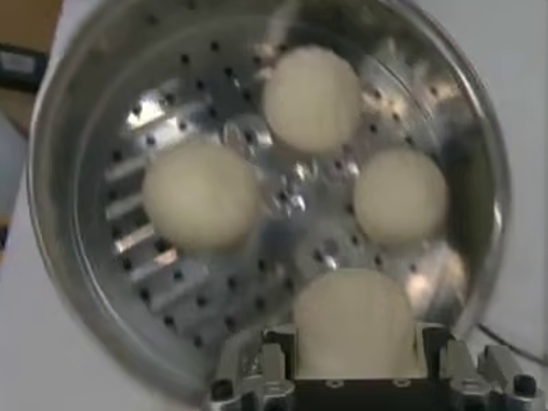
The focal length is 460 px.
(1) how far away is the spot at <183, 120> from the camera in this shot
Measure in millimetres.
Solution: 353 mm.
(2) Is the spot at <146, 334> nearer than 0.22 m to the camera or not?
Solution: No.
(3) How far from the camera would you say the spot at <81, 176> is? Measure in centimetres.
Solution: 33.1 cm.
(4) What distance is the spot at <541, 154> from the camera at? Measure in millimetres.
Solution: 567 mm.
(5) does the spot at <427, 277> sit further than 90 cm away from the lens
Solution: No.
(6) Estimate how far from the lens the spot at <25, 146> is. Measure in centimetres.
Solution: 100.4 cm.
